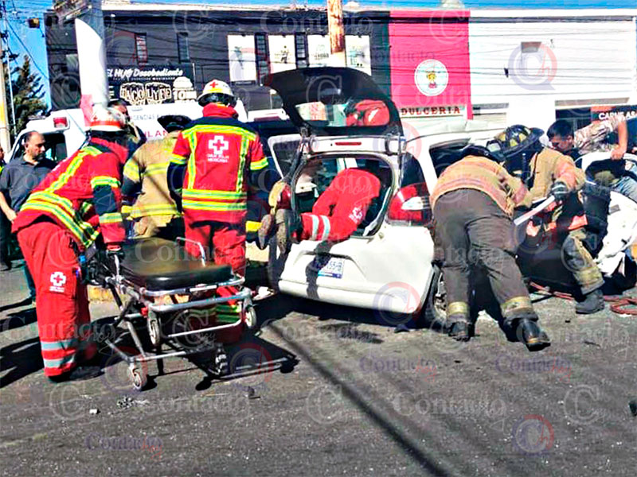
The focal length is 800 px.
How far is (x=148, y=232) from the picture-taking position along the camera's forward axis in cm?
692

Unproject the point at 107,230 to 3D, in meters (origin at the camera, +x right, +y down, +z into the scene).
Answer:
(-1.42, -0.06, 5.41)

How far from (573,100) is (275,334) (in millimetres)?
30804

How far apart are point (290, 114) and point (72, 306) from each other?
8.91ft

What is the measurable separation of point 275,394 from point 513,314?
6.46ft

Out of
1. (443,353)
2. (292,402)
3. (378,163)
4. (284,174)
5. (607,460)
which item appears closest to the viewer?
(607,460)

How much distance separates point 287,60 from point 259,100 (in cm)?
259

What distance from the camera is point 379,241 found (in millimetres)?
6355

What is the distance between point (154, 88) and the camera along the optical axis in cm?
3061

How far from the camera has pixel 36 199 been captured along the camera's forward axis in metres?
5.66

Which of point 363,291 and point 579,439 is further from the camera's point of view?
point 363,291

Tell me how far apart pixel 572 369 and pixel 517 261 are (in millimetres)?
2309

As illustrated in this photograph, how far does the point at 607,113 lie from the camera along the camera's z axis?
34.1 m

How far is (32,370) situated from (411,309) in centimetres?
293

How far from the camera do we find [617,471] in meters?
3.81

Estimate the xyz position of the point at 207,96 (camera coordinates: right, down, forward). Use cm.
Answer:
(-86, -110, 618)

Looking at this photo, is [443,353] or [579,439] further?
[443,353]

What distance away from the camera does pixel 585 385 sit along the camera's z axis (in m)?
5.06

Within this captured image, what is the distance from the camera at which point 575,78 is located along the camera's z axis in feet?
113

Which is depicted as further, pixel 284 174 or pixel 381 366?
pixel 284 174

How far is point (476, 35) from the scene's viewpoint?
109 feet

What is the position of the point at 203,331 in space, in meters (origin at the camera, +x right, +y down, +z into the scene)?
(-0.74, 0.60, 5.15)

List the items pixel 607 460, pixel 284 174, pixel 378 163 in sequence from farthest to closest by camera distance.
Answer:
pixel 284 174
pixel 378 163
pixel 607 460
